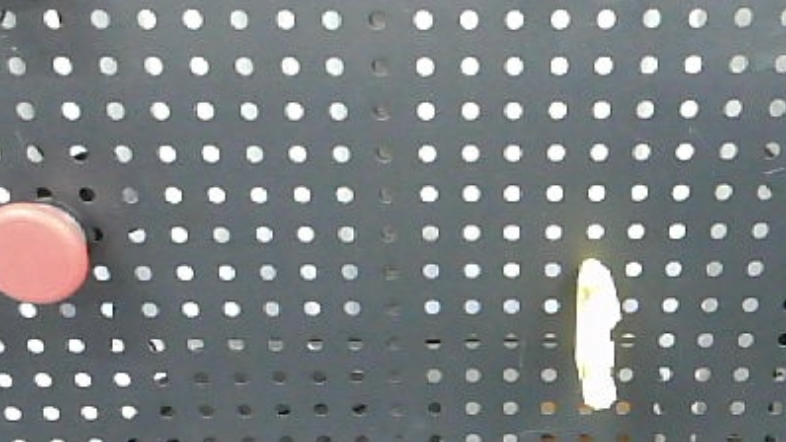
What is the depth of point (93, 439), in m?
0.41
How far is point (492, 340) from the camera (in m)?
0.39
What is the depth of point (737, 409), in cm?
40.5
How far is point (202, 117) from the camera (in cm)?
35.1
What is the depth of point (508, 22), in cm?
33.8
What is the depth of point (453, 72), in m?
0.34
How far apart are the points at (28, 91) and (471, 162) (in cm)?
16.0
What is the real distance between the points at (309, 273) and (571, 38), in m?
0.13
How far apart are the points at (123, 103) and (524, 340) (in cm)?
17.4
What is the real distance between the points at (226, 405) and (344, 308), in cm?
6.8
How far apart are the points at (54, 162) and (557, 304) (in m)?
0.20
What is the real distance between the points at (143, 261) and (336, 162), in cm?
8.6
